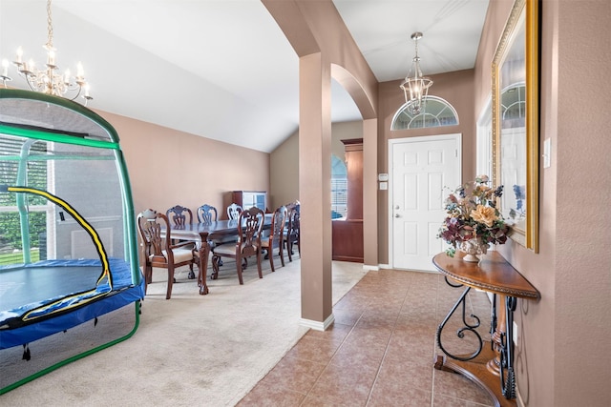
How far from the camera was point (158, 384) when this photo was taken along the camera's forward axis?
1.84 m

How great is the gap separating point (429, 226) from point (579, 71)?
3.55 metres

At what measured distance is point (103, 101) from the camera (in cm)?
415

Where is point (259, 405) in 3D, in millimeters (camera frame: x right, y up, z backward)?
(-256, -1119, -1641)

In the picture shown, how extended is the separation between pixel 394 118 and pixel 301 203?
2.77m

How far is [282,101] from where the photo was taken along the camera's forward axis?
6059mm

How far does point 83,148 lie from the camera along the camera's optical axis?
8.29 ft

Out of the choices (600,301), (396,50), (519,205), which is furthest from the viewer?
(396,50)

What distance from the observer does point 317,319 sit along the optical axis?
2578mm

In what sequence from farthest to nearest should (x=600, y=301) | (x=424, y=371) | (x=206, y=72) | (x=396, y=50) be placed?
1. (x=206, y=72)
2. (x=396, y=50)
3. (x=424, y=371)
4. (x=600, y=301)

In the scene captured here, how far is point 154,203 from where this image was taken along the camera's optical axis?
199 inches

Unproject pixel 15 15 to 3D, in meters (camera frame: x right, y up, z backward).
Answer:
(-2.74, 1.78, -2.81)

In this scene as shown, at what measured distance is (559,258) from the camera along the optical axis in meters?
1.12

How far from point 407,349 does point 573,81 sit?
194cm

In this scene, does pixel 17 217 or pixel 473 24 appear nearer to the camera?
pixel 17 217

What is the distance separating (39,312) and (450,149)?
15.5 ft

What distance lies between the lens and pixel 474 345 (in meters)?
2.27

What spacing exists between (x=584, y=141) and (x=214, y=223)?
4565 millimetres

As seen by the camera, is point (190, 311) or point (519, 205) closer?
point (519, 205)

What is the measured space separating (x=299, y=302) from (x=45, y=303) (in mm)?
2142

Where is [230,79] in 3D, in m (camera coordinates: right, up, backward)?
(-1.25, 2.06, -4.93)

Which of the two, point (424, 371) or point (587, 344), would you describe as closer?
point (587, 344)

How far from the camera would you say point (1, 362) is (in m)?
2.08
